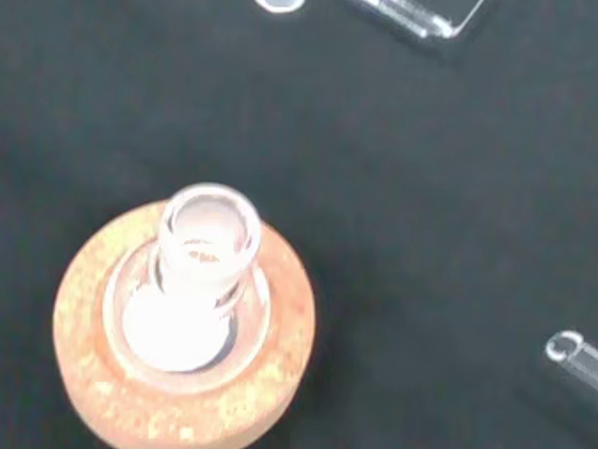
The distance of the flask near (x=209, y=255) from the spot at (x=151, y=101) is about 11.8 cm.
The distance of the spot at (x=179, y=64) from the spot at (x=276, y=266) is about 9.8 cm.
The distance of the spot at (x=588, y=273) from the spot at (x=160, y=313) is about 16.3 cm.
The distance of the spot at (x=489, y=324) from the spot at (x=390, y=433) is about 5.5 cm.
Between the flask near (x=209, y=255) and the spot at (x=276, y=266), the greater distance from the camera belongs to the spot at (x=276, y=266).
